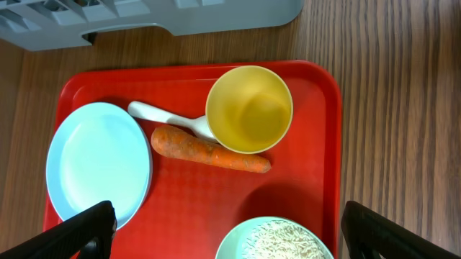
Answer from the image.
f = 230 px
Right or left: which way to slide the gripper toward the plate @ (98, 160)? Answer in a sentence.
From the hand's current position, the plate @ (98, 160) is to the left.
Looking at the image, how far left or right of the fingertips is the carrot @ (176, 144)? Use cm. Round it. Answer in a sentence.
Centering the tool tip on the carrot calls for a sideways translation of 6 centimetres left.
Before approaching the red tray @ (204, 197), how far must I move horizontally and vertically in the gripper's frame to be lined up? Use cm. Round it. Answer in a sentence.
The in-plane displacement from the gripper axis to the red tray @ (204, 197) amounts to 3 centimetres left and 13 centimetres down.
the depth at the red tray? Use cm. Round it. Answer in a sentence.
Relative to the camera, the red tray sits at a depth of 29 centimetres.
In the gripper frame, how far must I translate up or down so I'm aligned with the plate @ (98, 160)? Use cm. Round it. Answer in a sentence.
The up/down offset of the plate @ (98, 160) from the tool axis, in gripper coordinates, is 12 centimetres down.
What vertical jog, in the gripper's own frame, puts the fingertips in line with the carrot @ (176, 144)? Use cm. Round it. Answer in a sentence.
The up/down offset of the carrot @ (176, 144) from the tool axis, in the gripper frame, is 6 centimetres down.
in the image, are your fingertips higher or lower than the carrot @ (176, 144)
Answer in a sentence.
In the image, the fingertips appear lower than the carrot @ (176, 144).
